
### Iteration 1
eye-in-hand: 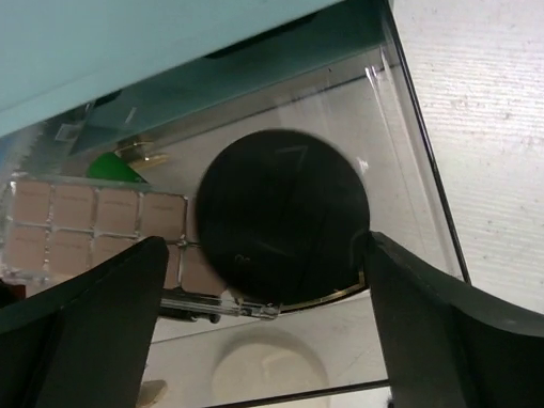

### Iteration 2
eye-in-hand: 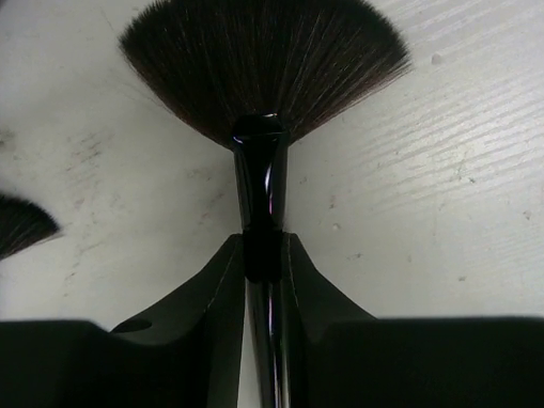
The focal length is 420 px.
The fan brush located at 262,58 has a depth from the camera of 122 mm.
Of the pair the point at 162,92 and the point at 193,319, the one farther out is the point at 162,92.
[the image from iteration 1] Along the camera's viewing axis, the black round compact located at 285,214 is 160 mm out.
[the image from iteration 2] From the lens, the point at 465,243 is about 153 mm away.
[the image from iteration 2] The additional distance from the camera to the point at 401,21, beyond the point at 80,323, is 86 mm.
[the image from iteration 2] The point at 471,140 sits 136 mm from the camera.
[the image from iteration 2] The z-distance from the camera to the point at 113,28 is 130 mm.
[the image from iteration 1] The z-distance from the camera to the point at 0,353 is 64 mm.
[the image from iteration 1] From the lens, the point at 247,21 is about 126 mm away.
